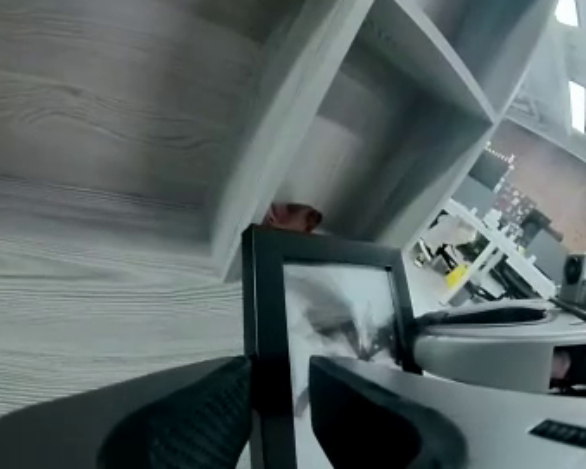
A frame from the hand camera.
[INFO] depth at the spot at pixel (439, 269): 116.9 in
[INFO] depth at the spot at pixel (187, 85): 9.2 in
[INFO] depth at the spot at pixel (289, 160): 7.5 in
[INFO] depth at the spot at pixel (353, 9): 5.2 in
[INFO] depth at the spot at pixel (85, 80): 7.3 in
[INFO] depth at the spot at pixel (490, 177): 80.0 in
